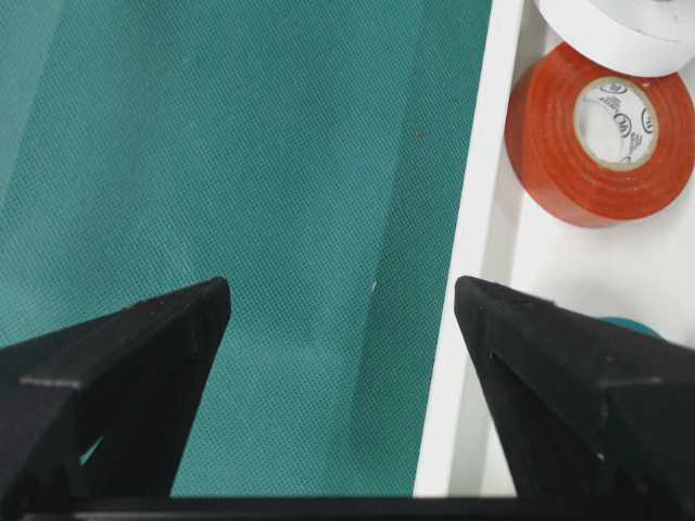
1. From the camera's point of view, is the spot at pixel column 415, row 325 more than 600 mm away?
no
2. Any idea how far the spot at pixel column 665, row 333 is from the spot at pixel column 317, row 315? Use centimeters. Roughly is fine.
Looks like 14 cm.
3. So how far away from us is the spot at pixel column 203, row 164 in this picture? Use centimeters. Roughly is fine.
About 25 cm.
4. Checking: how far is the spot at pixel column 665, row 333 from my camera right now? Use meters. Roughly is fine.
About 0.28 m.
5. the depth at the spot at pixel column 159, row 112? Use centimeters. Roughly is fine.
It's 24 cm away.
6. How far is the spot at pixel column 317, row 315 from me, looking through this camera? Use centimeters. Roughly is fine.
That's 25 cm.
